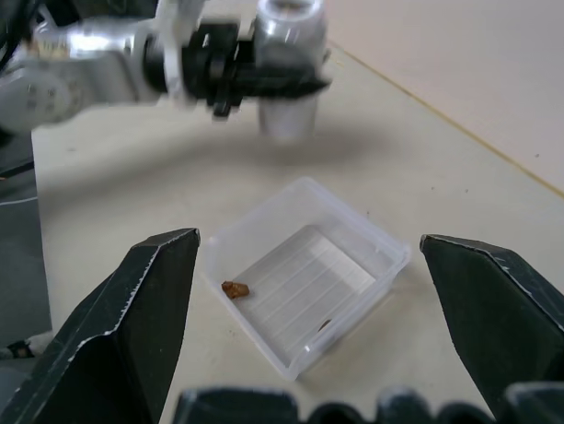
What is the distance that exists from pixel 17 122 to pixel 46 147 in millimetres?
135

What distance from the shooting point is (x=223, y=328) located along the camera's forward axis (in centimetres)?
25.5

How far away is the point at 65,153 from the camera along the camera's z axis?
39.6cm

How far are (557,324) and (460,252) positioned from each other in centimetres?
2.7

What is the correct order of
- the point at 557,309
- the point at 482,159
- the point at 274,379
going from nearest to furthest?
the point at 557,309 < the point at 274,379 < the point at 482,159

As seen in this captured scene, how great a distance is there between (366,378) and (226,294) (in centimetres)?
11.1

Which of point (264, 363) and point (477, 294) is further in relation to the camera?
point (264, 363)

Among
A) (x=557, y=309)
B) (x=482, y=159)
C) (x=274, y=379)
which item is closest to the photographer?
(x=557, y=309)

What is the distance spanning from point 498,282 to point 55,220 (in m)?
0.364

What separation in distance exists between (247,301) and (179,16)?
21.4 cm

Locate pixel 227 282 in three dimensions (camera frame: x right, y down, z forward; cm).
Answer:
(-4.1, 5.3, 27.2)

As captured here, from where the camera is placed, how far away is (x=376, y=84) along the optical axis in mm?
419

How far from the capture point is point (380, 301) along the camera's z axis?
25.4 cm

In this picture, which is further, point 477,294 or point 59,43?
point 59,43

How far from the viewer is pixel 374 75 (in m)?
0.431

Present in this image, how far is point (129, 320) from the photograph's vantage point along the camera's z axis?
0.061 m

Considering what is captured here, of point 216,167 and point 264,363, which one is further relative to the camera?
point 216,167

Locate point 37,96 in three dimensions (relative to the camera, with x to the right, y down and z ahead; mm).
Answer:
(-186, -88, 272)

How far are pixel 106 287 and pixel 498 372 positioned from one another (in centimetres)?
7.8

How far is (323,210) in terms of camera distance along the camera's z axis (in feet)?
1.012

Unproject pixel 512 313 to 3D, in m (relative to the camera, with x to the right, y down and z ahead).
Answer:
(0.043, 0.019, 0.068)

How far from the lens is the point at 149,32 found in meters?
0.276

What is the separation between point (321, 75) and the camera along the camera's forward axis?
11.20 inches
